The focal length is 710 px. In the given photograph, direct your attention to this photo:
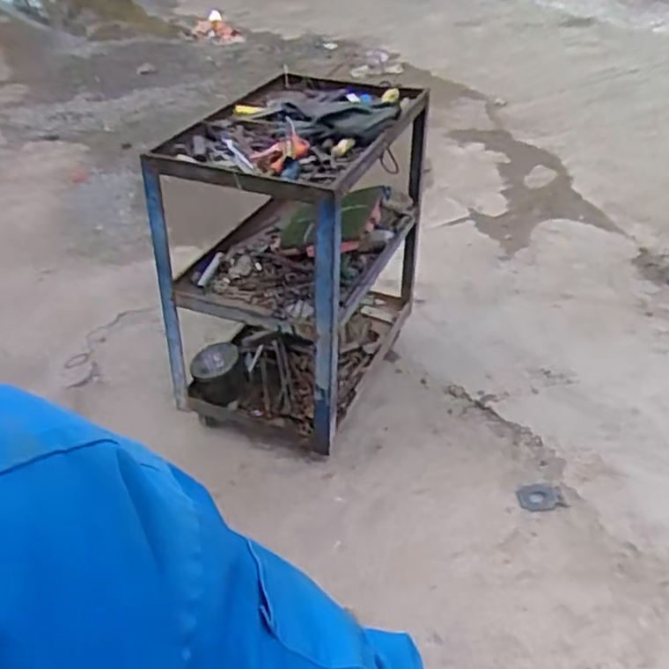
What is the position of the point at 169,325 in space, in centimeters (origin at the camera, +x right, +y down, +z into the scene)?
(-38.0, -2.1, 162.5)

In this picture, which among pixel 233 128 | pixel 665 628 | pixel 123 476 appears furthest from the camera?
pixel 233 128

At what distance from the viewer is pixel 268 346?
185.9cm

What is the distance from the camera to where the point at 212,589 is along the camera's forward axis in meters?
0.265

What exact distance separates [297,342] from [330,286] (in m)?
0.542

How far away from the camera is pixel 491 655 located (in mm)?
1269

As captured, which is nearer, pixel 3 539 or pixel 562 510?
pixel 3 539

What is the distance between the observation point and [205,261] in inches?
66.41

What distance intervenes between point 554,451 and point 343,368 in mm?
567

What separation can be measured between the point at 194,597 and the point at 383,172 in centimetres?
182.2

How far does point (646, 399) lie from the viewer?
1848 millimetres

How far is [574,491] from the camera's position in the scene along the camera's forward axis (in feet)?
5.300

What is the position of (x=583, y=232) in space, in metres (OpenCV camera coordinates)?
(0.985, -0.403, 2.794)

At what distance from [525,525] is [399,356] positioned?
2.119 ft

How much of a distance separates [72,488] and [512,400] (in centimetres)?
174.8

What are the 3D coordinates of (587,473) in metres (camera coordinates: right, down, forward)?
(0.602, 0.330, 1.679)

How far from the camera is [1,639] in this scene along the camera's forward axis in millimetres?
210

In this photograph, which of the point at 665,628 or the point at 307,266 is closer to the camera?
the point at 665,628

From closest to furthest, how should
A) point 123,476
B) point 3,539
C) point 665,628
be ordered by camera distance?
point 3,539 < point 123,476 < point 665,628

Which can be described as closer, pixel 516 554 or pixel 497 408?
pixel 516 554

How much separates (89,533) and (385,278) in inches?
82.44

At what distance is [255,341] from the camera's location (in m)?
1.832

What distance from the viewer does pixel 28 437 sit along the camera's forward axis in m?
0.229
